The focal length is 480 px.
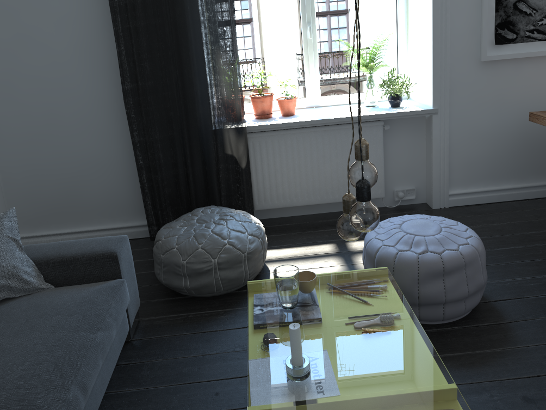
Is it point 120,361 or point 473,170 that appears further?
point 473,170

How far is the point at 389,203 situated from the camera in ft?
12.3

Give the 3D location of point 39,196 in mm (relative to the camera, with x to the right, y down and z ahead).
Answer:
(-1678, -65, 3472)

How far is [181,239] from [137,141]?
2.98ft

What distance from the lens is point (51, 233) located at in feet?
11.7

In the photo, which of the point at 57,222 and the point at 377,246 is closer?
the point at 377,246

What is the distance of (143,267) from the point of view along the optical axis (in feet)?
10.4

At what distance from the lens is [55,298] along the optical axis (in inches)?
83.5

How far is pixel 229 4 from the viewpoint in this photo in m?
2.92

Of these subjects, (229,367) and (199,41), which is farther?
(199,41)

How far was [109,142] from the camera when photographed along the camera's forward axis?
336 centimetres

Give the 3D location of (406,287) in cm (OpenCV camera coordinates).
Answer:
(62, 38, 227)

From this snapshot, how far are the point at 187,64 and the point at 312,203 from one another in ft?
4.49

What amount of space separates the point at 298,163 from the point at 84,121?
1543 mm

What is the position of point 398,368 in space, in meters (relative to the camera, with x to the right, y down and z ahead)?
(2.46, 3.16, 9.81)

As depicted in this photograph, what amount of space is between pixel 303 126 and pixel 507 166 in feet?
5.18

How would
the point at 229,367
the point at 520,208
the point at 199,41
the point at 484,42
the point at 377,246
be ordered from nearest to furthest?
the point at 229,367, the point at 377,246, the point at 199,41, the point at 484,42, the point at 520,208

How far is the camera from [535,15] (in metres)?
3.19

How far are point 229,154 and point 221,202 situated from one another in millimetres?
350

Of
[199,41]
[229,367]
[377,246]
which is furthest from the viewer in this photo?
[199,41]

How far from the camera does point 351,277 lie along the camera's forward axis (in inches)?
418

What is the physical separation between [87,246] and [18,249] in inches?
11.4

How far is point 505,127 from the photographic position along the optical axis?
137 inches
